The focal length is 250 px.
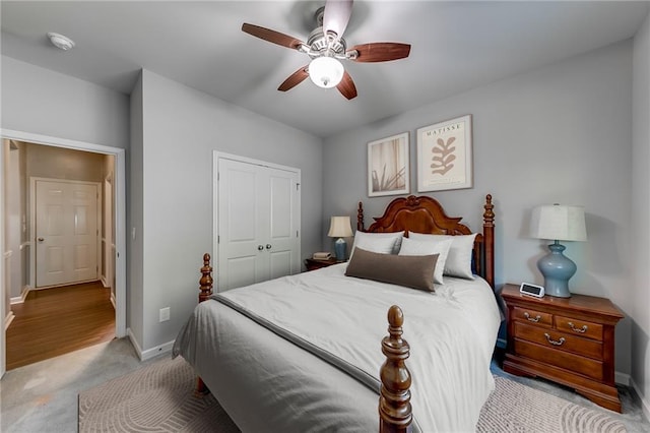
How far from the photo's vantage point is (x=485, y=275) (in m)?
2.46

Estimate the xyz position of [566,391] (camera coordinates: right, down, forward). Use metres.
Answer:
(1.78, 1.29, 1.85)

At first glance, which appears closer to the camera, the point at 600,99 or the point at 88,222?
the point at 600,99

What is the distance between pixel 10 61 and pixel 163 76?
3.74ft

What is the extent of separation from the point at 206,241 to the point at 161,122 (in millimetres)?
1273

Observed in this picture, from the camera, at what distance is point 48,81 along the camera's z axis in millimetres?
2311

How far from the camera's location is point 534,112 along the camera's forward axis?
2320mm

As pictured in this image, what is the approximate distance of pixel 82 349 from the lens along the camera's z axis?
246 cm

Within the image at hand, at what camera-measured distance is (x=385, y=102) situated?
294 centimetres

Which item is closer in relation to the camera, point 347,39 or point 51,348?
point 347,39

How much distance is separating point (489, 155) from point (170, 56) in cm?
313

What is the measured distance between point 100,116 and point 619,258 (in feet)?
15.9

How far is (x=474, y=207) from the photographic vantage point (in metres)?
2.66

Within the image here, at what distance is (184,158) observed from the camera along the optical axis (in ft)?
8.57

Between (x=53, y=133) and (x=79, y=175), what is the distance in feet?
11.0

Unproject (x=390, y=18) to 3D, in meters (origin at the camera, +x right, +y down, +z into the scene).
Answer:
(0.44, -1.34, 1.71)

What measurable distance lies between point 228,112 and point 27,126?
67.2 inches

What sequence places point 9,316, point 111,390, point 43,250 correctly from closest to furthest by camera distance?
point 111,390 → point 9,316 → point 43,250

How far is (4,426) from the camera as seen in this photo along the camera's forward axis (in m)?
1.55

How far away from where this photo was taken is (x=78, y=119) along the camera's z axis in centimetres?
246

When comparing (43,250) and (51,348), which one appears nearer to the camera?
(51,348)

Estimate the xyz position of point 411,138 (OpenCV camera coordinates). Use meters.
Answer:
(1.08, -0.97, 3.12)

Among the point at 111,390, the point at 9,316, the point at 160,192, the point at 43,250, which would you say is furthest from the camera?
the point at 43,250
